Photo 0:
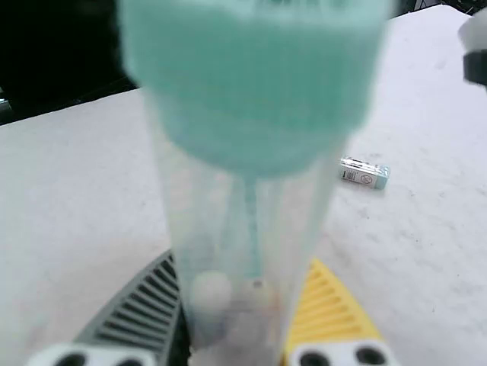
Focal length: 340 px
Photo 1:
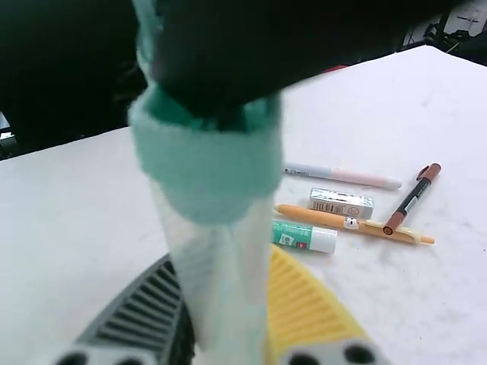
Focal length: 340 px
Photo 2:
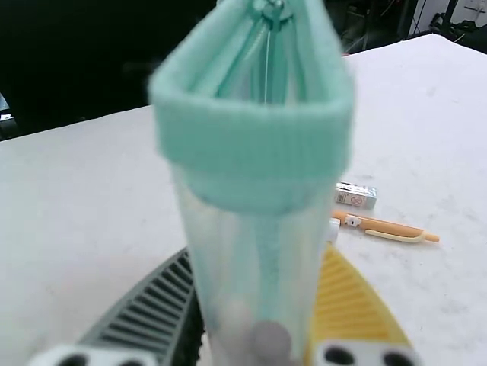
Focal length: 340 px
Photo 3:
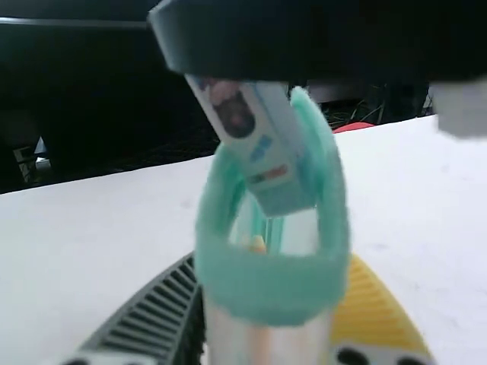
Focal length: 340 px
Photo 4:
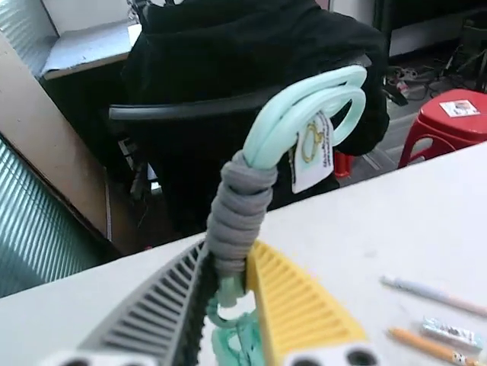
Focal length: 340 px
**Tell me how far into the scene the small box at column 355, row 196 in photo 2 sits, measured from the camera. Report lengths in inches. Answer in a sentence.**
Measured from the camera, the small box at column 355, row 196 in photo 2 is 12.7 inches away.

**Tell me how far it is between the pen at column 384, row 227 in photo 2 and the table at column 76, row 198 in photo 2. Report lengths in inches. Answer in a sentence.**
The distance of the pen at column 384, row 227 in photo 2 from the table at column 76, row 198 in photo 2 is about 11.4 inches.

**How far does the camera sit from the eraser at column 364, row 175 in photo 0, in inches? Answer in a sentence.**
The depth of the eraser at column 364, row 175 in photo 0 is 12.1 inches.

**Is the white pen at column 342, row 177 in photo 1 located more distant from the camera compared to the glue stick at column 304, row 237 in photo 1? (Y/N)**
Y.

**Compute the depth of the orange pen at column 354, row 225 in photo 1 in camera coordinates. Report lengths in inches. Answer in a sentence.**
The orange pen at column 354, row 225 in photo 1 is at a depth of 12.5 inches.

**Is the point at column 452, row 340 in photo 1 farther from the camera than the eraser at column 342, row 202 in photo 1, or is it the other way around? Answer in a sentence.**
Between the eraser at column 342, row 202 in photo 1 and the point at column 452, row 340 in photo 1, the one that lies farther from the camera is the eraser at column 342, row 202 in photo 1.

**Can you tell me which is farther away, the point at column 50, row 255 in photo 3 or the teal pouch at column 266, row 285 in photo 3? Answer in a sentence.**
Between the point at column 50, row 255 in photo 3 and the teal pouch at column 266, row 285 in photo 3, the object deeper in the scene is the point at column 50, row 255 in photo 3.

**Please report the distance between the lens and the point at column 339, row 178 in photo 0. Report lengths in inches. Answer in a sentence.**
The point at column 339, row 178 in photo 0 appears at a camera distance of 12.6 inches.

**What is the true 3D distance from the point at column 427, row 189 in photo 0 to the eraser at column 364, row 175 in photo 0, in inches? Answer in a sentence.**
The Euclidean distance from the point at column 427, row 189 in photo 0 to the eraser at column 364, row 175 in photo 0 measures 2.1 inches.

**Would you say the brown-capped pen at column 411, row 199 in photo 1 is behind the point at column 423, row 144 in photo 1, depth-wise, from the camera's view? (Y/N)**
N.

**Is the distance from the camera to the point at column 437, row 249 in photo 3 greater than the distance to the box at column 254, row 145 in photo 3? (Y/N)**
Y.

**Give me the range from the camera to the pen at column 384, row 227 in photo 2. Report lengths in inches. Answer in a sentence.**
Looking through the camera, the pen at column 384, row 227 in photo 2 is about 11.8 inches away.

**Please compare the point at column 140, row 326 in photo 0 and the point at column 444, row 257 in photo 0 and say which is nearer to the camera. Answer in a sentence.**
Between the point at column 140, row 326 in photo 0 and the point at column 444, row 257 in photo 0, the lens is nearest to the point at column 140, row 326 in photo 0.

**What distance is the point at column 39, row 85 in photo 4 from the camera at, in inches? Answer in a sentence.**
Relative to the camera, the point at column 39, row 85 in photo 4 sits at a depth of 47.4 inches.

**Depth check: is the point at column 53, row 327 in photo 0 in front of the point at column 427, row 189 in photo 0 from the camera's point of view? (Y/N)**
Y.

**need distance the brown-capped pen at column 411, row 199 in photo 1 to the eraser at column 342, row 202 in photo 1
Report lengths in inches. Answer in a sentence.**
The distance of the brown-capped pen at column 411, row 199 in photo 1 from the eraser at column 342, row 202 in photo 1 is about 2.6 inches.

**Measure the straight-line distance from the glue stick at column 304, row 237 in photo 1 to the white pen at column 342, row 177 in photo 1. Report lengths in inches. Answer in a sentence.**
The distance of the glue stick at column 304, row 237 in photo 1 from the white pen at column 342, row 177 in photo 1 is about 4.2 inches.

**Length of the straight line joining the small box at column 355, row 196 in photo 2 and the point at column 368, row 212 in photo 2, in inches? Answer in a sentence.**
As the crow flies, the small box at column 355, row 196 in photo 2 to the point at column 368, row 212 in photo 2 is 0.8 inches.

